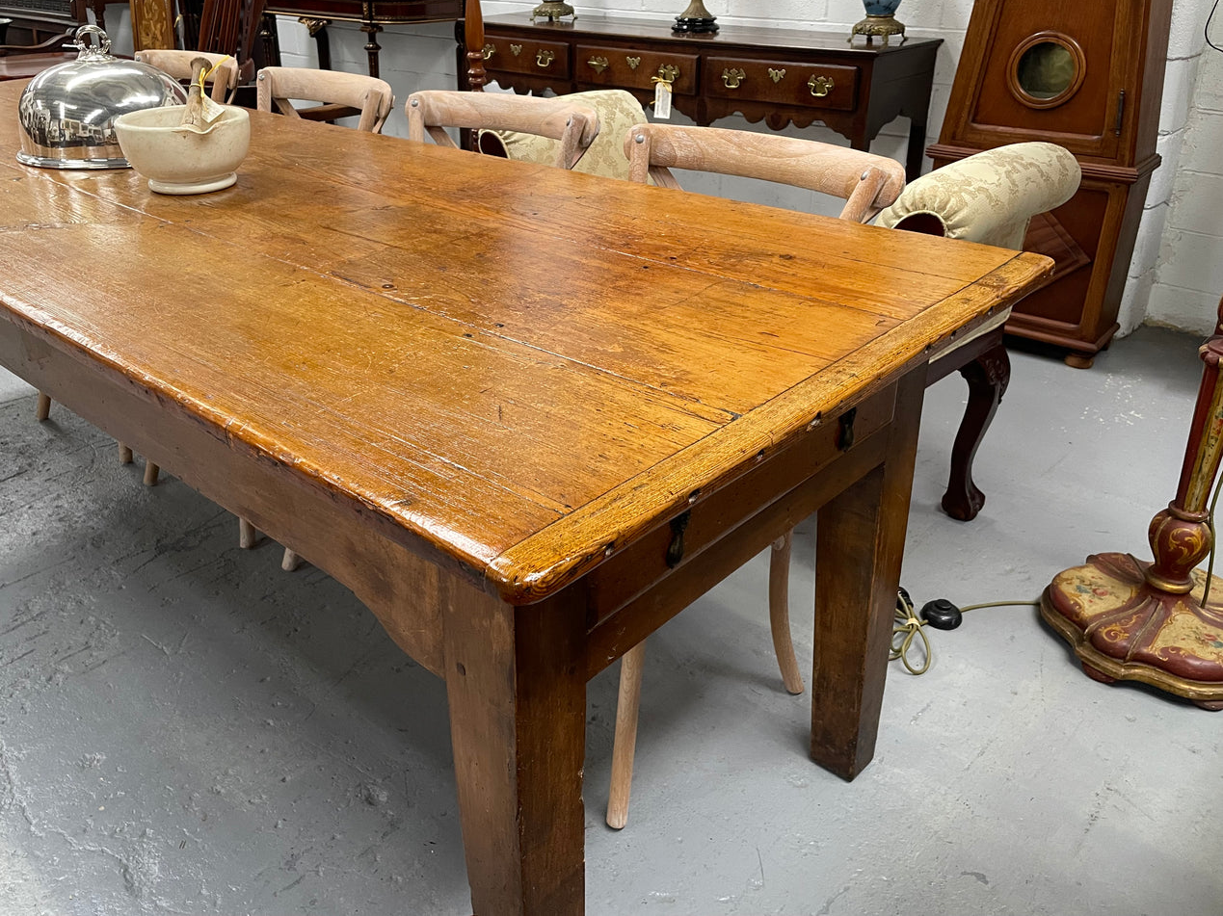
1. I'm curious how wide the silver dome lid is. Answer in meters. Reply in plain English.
0.33 meters wide.
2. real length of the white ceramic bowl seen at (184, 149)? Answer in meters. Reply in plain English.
Around 0.24 meters, longest side.
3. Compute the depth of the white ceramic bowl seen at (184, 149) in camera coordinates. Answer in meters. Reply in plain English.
2.70 meters from the camera.
